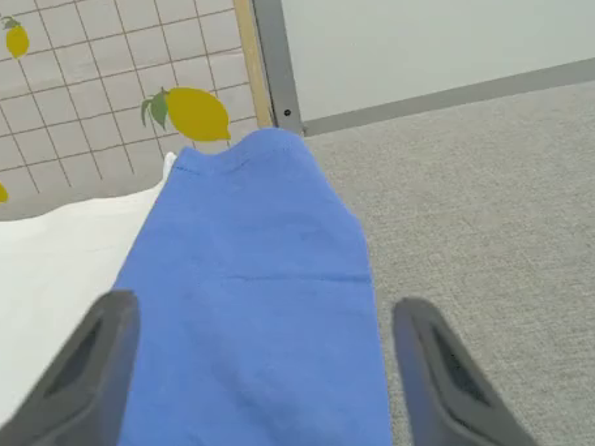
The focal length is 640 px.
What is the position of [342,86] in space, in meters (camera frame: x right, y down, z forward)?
(0.075, -0.228, 1.102)

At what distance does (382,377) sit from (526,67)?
1041 mm

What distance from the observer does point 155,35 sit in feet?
2.77

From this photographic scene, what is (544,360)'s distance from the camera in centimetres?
22.1

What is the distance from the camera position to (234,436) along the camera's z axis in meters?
0.20

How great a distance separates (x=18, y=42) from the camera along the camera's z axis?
824 millimetres

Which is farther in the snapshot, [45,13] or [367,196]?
[45,13]

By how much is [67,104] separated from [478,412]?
889mm

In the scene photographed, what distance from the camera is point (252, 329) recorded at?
0.783ft

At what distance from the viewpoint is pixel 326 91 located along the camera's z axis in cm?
110.2

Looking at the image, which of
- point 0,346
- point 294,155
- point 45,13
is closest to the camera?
point 0,346

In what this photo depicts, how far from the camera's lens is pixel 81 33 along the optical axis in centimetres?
83.0

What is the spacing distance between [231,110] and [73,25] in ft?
0.78

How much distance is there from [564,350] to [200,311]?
133 mm

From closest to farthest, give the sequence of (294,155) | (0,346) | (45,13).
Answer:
(0,346)
(294,155)
(45,13)

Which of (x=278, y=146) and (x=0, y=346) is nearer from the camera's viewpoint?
(x=0, y=346)

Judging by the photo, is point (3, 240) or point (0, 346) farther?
point (3, 240)

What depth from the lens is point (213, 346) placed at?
235 mm

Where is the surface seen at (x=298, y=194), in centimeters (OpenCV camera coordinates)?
(0.0, -1.3, 30.7)

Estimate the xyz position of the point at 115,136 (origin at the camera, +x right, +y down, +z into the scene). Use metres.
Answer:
(-0.262, -0.124, 0.910)

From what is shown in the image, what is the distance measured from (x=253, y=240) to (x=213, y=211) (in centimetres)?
3.1

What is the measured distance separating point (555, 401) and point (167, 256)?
0.16 metres

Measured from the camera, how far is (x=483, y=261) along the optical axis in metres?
0.27
